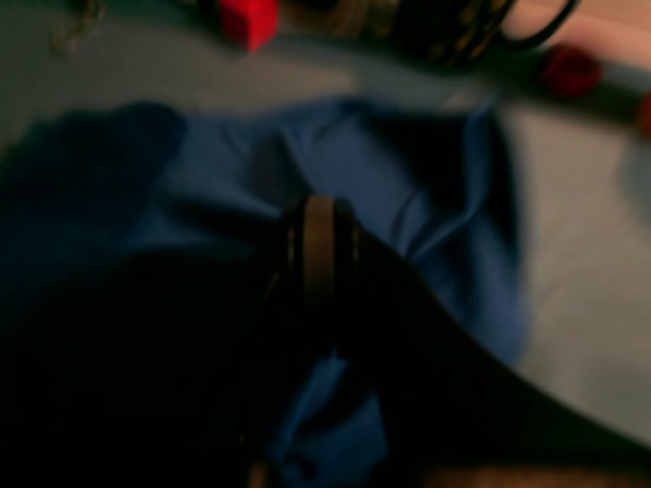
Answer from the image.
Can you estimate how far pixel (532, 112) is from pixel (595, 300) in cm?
13.7 centimeters

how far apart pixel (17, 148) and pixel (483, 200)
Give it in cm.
26.9 centimeters

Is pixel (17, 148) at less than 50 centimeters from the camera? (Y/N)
Y

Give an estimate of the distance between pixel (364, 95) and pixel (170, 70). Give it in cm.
13.0 centimeters

